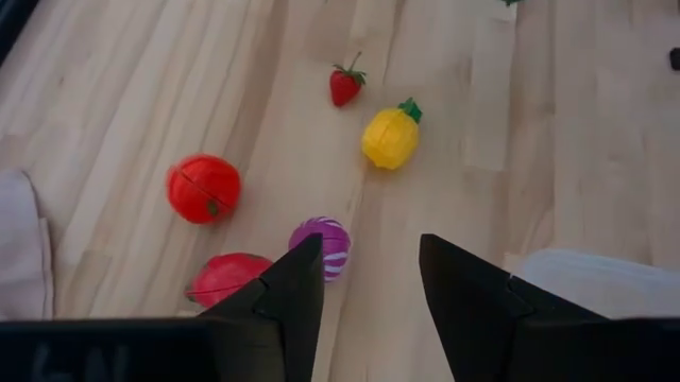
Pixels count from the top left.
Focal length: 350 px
Q: So that the arms' paths don't cross, which object should the left-hand arm in the image handle, the yellow toy at 390,134 or the little round toy at 204,180?
A: the little round toy
Q: Would 'it's to the right of the little round toy at 204,180' be a correct hint for locating the yellow toy at 390,134 in this photo?
A: yes
Q: Which edge of the photo, right or left, is the beige cloth at 27,284 nearer to?
A: left
